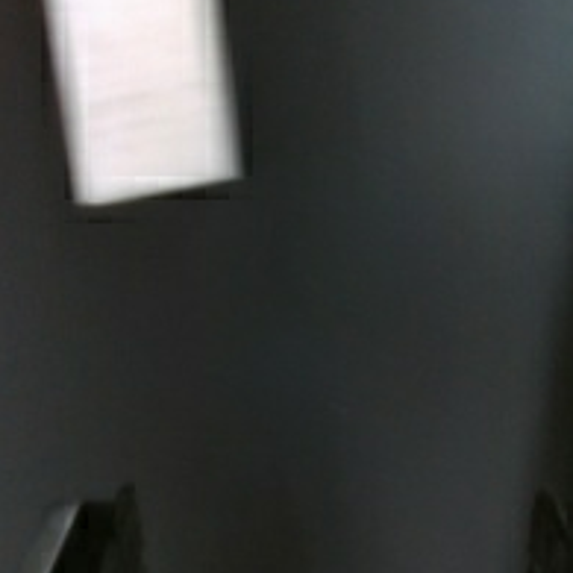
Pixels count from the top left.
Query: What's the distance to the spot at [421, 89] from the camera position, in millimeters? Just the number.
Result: 138
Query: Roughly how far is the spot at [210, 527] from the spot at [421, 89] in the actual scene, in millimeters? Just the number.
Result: 100
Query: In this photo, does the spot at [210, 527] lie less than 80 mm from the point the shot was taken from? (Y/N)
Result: N.
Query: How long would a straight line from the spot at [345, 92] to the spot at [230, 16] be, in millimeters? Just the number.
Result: 36
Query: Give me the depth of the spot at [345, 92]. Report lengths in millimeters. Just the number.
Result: 139
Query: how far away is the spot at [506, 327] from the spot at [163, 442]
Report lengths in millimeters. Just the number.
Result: 108
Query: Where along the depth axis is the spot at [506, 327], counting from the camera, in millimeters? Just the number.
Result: 142
